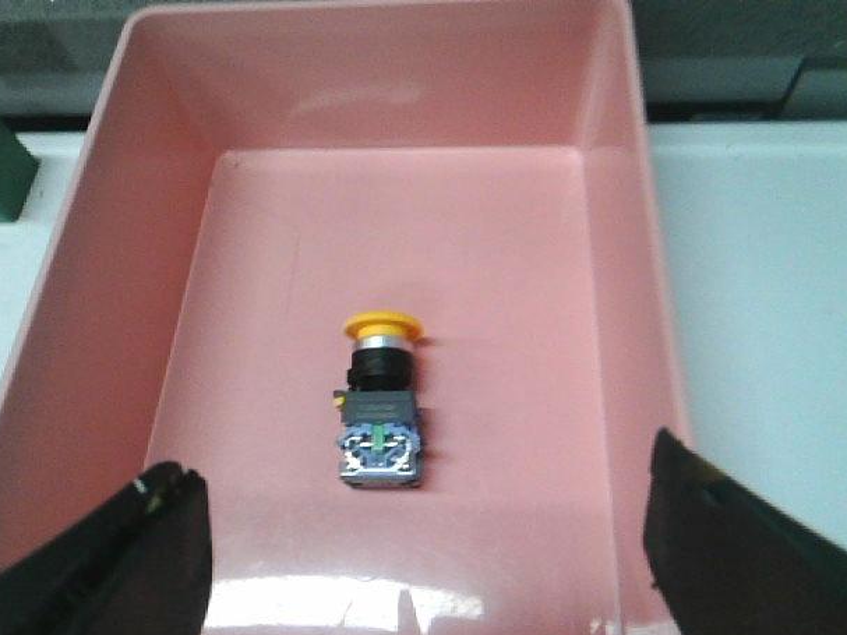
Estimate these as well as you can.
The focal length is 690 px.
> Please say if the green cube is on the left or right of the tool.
left
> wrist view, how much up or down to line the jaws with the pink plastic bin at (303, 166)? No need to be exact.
13 mm up
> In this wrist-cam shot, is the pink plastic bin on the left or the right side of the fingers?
left
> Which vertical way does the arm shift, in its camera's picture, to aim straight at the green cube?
up
